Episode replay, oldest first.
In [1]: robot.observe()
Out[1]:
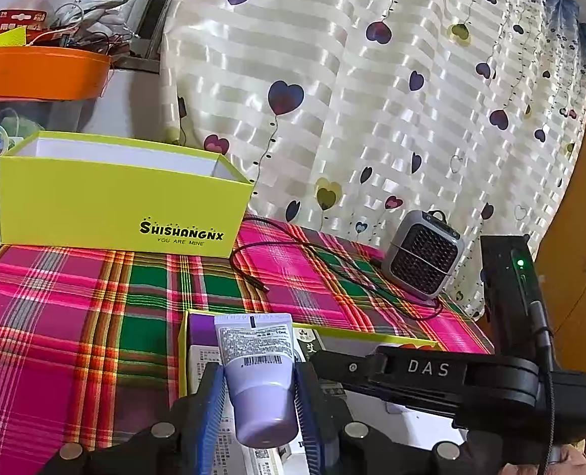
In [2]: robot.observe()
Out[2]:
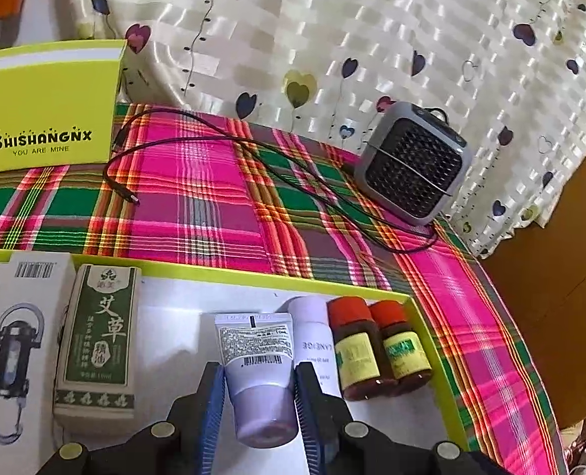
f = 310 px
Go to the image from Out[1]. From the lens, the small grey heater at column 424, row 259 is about 19.0 in away.
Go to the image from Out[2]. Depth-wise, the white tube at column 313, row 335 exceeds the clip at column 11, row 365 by 3.7 in.
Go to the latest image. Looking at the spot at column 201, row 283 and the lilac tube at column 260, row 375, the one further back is the spot at column 201, row 283.
